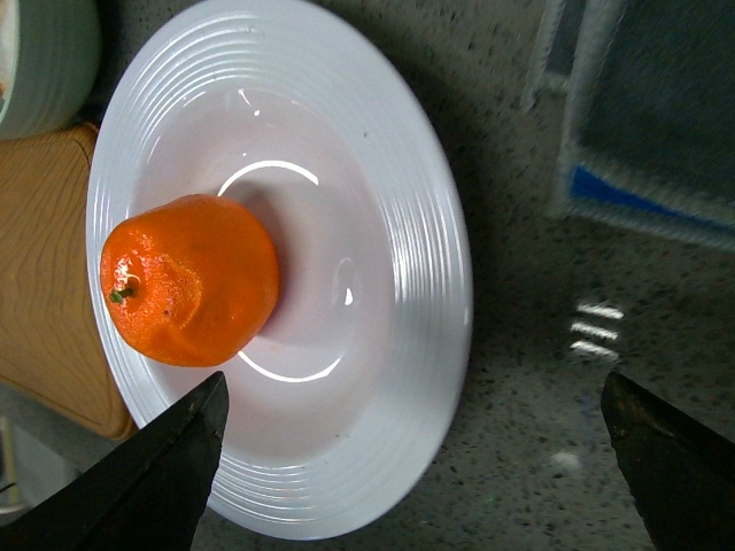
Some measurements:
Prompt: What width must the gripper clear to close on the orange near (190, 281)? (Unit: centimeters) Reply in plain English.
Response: The width of the orange near (190, 281) is 7.1 centimeters.

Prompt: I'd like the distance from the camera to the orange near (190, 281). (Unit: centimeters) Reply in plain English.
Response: The orange near (190, 281) appears at a camera distance of 16.9 centimeters.

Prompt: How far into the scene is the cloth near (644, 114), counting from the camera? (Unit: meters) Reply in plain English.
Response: The distance from the camera to the cloth near (644, 114) is 0.119 meters.

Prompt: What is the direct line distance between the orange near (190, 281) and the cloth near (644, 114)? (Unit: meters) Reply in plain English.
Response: The Euclidean distance from the orange near (190, 281) to the cloth near (644, 114) measures 0.154 meters.

